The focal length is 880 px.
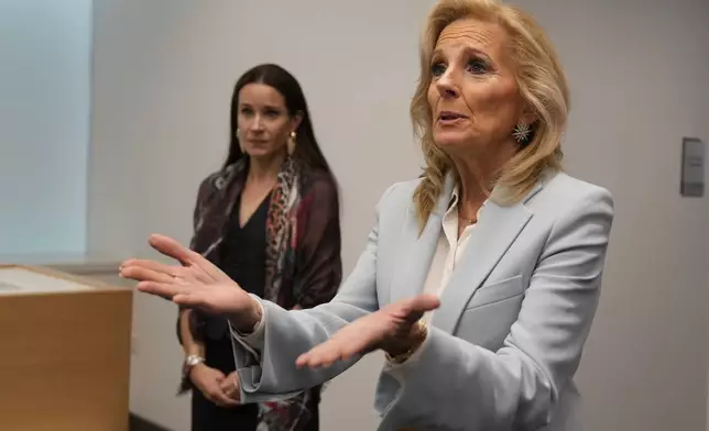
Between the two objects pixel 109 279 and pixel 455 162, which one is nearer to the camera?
pixel 455 162

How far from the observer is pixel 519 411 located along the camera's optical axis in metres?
1.07

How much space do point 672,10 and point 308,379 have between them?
166 cm

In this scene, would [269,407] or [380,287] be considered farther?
[269,407]

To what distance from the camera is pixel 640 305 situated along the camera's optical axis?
234cm

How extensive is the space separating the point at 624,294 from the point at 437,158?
3.76 ft

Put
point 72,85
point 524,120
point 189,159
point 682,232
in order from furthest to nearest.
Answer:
1. point 72,85
2. point 189,159
3. point 682,232
4. point 524,120

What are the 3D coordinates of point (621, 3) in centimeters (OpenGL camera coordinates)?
(68, 54, -224)

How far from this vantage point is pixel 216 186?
2186 mm

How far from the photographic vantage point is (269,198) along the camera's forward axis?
207cm

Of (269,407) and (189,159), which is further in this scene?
(189,159)

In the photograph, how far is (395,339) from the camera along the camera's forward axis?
0.95m

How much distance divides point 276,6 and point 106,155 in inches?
51.2

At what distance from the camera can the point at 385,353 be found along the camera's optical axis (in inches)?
40.2

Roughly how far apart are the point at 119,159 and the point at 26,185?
15.4 inches

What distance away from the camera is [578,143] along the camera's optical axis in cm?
220

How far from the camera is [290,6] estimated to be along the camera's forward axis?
251cm

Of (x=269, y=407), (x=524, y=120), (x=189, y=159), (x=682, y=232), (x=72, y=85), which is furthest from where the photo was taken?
(x=72, y=85)

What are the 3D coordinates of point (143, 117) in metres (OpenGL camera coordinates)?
(-0.79, 0.37, -3.30)

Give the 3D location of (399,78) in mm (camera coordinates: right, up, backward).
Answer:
(110, 338, -2174)

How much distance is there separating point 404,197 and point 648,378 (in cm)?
132

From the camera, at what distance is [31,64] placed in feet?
11.4

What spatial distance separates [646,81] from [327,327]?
146cm
